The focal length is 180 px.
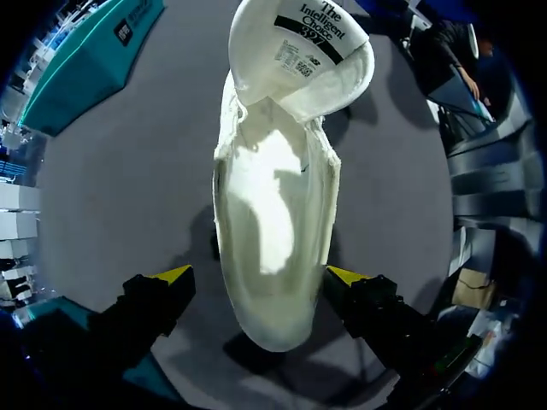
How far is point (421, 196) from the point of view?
21.6 centimetres

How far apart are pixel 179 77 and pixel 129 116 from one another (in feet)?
0.321

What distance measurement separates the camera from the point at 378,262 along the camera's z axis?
208 millimetres

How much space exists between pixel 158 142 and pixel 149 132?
2.6cm

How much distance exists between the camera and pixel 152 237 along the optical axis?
192 mm

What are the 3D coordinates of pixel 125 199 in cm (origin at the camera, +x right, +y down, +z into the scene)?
(-19.4, -0.7, 19.1)

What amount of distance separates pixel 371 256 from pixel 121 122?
0.418 meters

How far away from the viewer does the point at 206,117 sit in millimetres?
201

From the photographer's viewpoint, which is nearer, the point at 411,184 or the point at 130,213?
the point at 130,213

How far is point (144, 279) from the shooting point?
0.208 feet

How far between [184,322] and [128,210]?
170 mm

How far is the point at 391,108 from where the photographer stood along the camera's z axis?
0.219 m

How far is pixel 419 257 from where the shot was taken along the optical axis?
0.697 feet

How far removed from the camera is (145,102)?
196 millimetres

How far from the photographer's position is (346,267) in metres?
0.205

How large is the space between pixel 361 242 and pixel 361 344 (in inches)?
7.44

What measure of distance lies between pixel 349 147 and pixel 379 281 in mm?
188

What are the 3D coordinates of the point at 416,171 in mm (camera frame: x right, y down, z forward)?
(243, -54, 217)

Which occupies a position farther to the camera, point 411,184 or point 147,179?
point 411,184

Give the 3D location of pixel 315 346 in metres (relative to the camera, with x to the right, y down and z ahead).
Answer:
(0.071, 0.209, 0.199)

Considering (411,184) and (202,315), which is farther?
(411,184)
